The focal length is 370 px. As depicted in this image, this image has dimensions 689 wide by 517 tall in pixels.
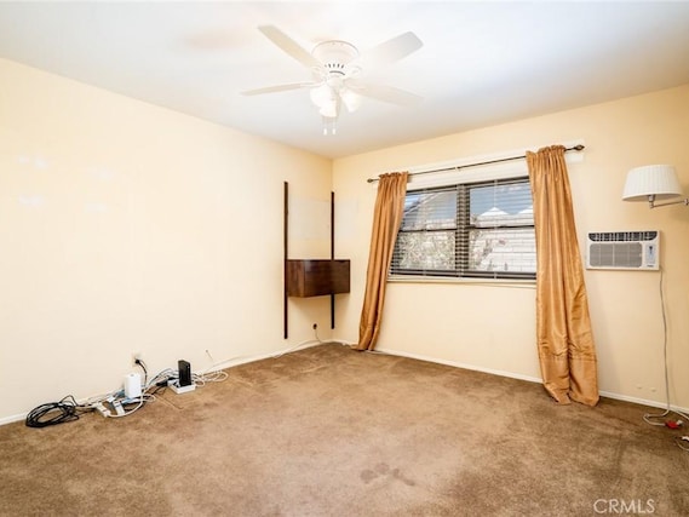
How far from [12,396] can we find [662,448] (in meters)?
4.21

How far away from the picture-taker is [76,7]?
1.98 m

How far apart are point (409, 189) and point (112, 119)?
9.82 feet

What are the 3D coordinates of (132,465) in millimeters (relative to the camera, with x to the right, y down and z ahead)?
(-1167, 1139, 2023)

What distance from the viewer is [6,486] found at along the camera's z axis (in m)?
1.82

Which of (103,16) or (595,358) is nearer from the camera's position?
(103,16)

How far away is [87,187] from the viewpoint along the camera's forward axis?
2860mm

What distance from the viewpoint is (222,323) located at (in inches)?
149

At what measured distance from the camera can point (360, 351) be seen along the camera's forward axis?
4.52m

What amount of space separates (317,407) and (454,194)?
2.60 meters

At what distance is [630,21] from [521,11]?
2.12ft

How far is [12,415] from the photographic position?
252 centimetres

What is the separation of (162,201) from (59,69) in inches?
45.7

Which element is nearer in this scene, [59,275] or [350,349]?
[59,275]

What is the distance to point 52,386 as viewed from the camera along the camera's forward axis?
2695 mm

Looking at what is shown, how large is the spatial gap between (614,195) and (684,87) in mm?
881

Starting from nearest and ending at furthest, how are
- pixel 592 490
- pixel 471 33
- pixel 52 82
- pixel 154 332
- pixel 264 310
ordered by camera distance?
pixel 592 490
pixel 471 33
pixel 52 82
pixel 154 332
pixel 264 310

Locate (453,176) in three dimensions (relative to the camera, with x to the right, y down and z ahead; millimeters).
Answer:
(1162, -881, 3989)

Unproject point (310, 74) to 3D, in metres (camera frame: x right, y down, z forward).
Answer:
(-0.25, -1.36, 2.73)

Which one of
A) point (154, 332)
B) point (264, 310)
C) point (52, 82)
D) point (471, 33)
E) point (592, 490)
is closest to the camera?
point (592, 490)

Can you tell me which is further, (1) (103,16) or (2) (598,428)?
(2) (598,428)

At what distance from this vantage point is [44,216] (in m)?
2.66

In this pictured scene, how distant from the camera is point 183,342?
346 cm
